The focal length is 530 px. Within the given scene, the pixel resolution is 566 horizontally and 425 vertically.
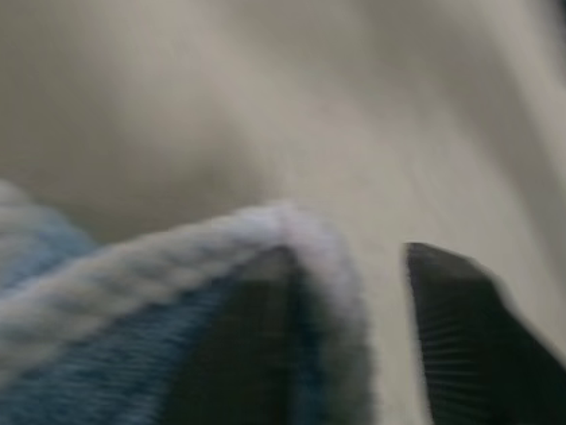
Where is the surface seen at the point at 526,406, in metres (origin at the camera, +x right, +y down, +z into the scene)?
(0.029, 0.023, 0.061)

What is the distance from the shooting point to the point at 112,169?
0.102 m

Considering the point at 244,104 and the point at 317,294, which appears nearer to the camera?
the point at 317,294

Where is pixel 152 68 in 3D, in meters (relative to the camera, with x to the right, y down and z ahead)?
(-0.028, -0.031, 0.114)

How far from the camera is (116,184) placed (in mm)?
102

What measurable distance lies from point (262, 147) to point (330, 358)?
0.059 meters

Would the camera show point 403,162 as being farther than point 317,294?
Yes

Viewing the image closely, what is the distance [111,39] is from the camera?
108 mm

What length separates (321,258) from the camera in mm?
94

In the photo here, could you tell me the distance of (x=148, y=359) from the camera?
0.081 metres

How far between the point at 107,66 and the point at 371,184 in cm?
8.9

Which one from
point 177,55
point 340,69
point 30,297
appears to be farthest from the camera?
point 340,69

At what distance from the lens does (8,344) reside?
7.3cm

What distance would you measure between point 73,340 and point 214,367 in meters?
0.024

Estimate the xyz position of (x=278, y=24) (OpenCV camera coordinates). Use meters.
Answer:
(-0.001, -0.052, 0.148)

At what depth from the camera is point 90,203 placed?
0.321 ft

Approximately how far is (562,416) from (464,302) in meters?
0.020

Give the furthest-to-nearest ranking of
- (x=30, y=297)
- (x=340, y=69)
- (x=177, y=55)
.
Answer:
1. (x=340, y=69)
2. (x=177, y=55)
3. (x=30, y=297)

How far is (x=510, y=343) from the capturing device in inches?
2.72

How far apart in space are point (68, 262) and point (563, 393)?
7.1cm

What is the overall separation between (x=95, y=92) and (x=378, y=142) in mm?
97

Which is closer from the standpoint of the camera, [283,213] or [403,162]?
[283,213]

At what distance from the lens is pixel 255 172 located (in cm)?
12.9
